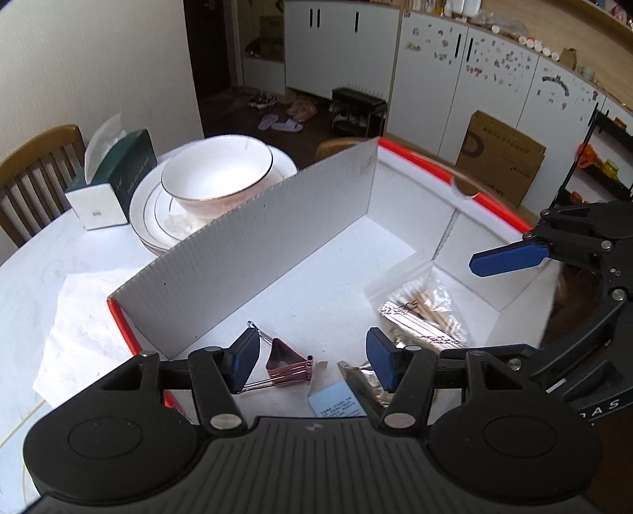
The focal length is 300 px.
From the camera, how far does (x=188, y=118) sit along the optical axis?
1.059m

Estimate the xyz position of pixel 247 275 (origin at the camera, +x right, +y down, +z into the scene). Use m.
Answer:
(-0.058, 0.010, 0.256)

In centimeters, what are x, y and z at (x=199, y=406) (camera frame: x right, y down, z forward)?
(-2.9, 3.6, 6.5)

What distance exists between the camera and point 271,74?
2.241 metres

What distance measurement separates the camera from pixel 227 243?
21.4 cm

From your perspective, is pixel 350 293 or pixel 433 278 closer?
pixel 433 278

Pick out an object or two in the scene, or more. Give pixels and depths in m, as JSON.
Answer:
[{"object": "silver foil packet", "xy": [412, 324], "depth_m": 0.224}, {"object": "white cloth", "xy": [79, 316], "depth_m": 0.253}, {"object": "blue-labelled packet", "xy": [336, 399], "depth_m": 0.195}, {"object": "green tissue box", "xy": [115, 182], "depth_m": 0.303}, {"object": "pink binder clip", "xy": [287, 362], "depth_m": 0.199}]

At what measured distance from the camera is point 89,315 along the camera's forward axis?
255 mm

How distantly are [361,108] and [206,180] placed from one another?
1784 mm

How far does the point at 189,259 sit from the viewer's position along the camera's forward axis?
0.194 m

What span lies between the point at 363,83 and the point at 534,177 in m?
1.249

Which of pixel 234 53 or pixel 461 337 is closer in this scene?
pixel 461 337

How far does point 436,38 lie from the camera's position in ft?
3.926

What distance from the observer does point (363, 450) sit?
50mm

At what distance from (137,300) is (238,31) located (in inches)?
117.95

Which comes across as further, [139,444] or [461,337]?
[461,337]

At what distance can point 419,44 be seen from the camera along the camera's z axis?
1.286 metres

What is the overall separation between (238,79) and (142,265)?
9.580 ft
